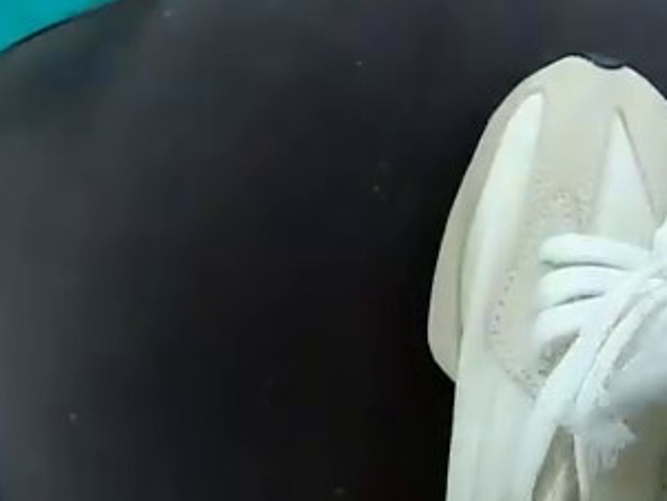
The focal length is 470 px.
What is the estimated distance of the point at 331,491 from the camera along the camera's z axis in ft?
0.54

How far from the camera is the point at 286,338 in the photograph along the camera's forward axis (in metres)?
0.19

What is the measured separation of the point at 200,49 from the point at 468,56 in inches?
5.74

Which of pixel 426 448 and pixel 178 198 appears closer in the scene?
pixel 426 448

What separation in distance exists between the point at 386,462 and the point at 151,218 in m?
0.16

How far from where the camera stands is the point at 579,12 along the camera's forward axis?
19.8 centimetres

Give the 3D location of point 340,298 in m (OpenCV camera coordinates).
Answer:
(0.003, 0.019, 0.184)

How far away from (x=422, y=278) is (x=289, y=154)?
0.272ft

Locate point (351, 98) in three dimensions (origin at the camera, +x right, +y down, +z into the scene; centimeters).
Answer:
(0.5, -7.0, 20.9)

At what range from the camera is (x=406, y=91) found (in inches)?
8.01

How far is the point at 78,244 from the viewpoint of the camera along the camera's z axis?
23.0 cm

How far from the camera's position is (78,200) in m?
0.24

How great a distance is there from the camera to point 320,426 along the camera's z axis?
173 millimetres

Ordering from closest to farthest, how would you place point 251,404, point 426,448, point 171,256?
point 426,448 < point 251,404 < point 171,256

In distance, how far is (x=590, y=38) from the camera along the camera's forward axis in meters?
0.19

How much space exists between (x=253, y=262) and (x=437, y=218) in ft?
0.26

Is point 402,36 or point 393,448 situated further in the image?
point 402,36
